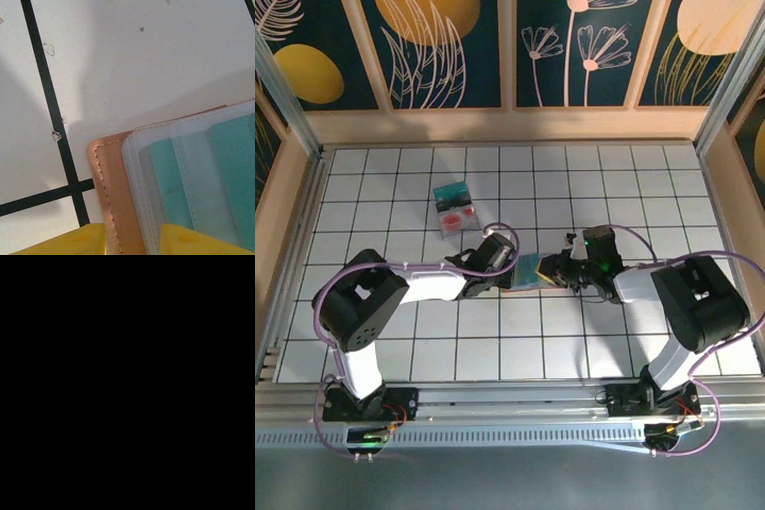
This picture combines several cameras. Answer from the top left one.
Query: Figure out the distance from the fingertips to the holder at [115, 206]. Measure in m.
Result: 0.013 metres
